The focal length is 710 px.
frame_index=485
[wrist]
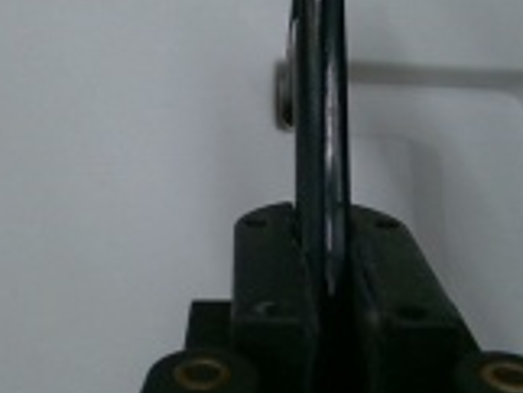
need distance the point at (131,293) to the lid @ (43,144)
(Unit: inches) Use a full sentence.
The estimated distance from the lid @ (43,144) to the point at (131,293) is 1.6 in.
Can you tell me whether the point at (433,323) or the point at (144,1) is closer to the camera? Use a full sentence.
The point at (433,323) and the point at (144,1) differ in depth, and the closer of them is the point at (433,323).
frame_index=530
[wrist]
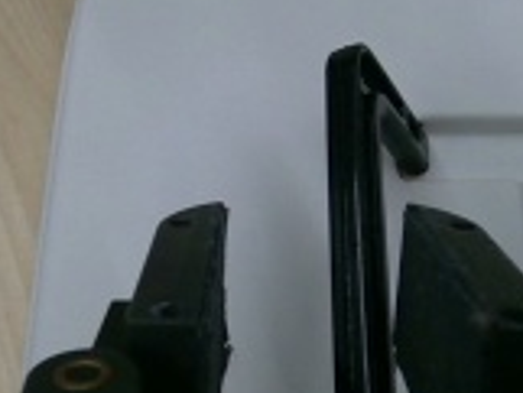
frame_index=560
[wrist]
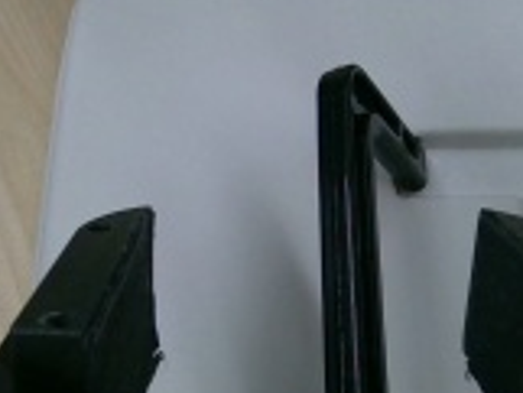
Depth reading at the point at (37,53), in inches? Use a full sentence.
The point at (37,53) appears at a camera distance of 8.5 in.
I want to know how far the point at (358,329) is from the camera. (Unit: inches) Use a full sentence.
Relative to the camera, the point at (358,329) sits at a depth of 3.6 in.
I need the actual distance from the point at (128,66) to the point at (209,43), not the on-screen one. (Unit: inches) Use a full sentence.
The real-world distance between the point at (128,66) and the point at (209,43) is approximately 0.9 in.
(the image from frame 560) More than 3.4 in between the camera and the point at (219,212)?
Yes.
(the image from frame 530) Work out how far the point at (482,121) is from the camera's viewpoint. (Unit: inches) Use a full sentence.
By my estimate, the point at (482,121) is 7.3 in from the camera.
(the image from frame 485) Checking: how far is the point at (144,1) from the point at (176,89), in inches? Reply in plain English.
Straight-line distance, the point at (144,1) to the point at (176,89): 1.0 in.
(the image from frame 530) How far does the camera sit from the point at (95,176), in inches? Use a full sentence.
The point at (95,176) appears at a camera distance of 7.1 in.
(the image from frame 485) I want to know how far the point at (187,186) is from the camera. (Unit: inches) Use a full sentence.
The point at (187,186) sits 6.3 in from the camera.
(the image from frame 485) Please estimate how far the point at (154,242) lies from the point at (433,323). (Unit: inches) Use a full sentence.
The actual distance between the point at (154,242) and the point at (433,323) is close to 3.5 in.
